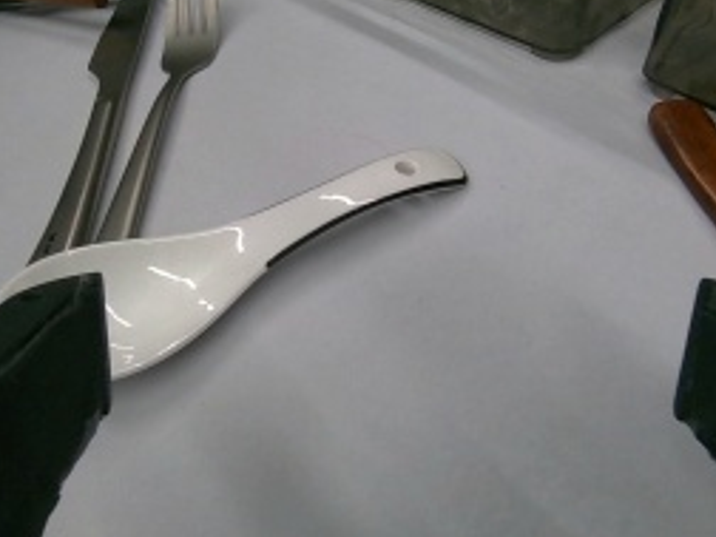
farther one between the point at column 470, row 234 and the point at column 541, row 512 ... the point at column 470, row 234
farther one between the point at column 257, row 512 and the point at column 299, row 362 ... the point at column 299, row 362
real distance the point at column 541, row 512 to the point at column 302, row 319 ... 7.2cm
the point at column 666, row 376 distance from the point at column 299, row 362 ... 8.5cm
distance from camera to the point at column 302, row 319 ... 16.2cm
